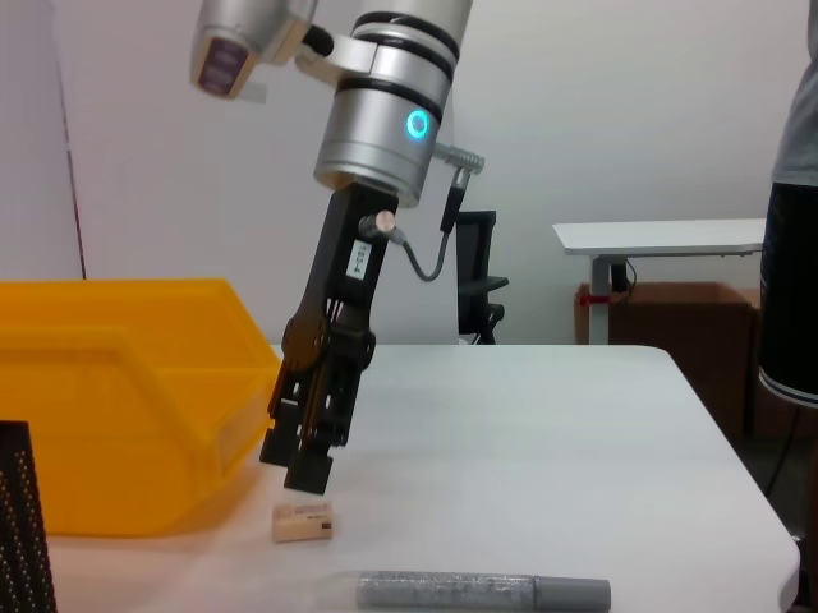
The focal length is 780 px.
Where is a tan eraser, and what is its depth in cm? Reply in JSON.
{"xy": [303, 519], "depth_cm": 41.3}
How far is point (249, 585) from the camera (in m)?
0.376
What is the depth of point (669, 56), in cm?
256.3
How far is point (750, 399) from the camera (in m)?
2.428
